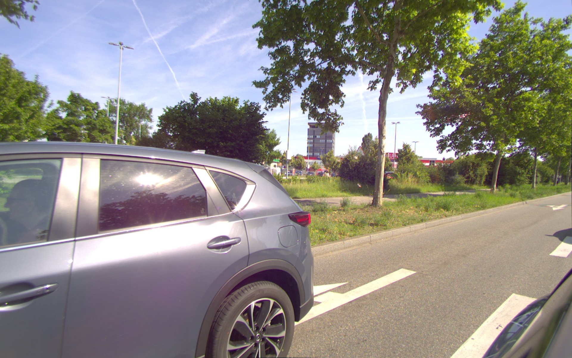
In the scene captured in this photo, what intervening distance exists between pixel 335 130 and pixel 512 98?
13998 millimetres

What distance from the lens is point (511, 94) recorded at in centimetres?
1986

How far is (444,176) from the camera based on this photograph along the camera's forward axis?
104 feet

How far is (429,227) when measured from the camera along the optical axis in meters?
8.75

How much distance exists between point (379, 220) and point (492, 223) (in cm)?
447

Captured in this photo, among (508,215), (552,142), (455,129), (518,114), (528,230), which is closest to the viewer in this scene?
(528,230)

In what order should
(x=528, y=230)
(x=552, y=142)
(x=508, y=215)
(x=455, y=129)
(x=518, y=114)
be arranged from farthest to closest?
(x=552, y=142), (x=455, y=129), (x=518, y=114), (x=508, y=215), (x=528, y=230)

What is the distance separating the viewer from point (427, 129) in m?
20.4

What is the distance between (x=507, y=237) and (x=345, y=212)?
4525 mm

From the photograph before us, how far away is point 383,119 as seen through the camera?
10684 mm

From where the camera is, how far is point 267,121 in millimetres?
15200

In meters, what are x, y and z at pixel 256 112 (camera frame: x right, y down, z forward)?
(-1.29, -3.10, 15.16)

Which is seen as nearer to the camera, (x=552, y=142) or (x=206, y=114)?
(x=206, y=114)

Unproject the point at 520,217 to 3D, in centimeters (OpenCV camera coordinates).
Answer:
(914, 154, 1134)

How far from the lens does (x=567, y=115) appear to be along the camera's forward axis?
2760cm

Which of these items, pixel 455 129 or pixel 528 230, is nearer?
pixel 528 230

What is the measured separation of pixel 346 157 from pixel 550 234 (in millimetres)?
16490

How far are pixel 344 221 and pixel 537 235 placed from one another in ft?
16.5

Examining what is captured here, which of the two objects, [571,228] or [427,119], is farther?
[427,119]

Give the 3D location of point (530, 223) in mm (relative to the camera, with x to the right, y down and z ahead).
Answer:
(8070, 1515, 9630)

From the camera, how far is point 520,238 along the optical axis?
287 inches

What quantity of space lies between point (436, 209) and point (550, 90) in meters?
15.3

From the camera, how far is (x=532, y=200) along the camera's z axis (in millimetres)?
18677
